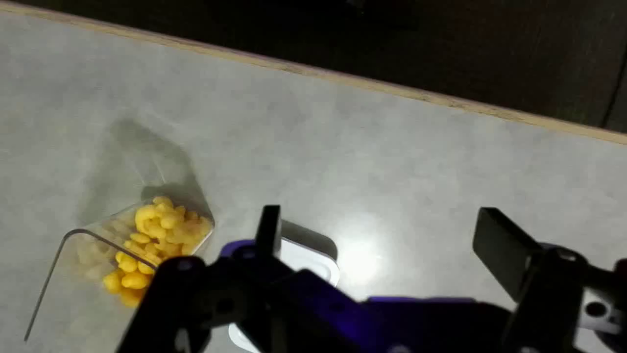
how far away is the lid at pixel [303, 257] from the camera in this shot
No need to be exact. About 0.47 m.
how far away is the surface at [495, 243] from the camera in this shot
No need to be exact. About 0.14 m.
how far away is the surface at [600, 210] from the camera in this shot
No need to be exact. About 0.44 m.
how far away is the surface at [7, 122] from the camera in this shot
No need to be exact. About 0.47 m.
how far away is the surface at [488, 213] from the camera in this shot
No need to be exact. About 0.15 m.
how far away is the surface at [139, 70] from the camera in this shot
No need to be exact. About 0.44 m.
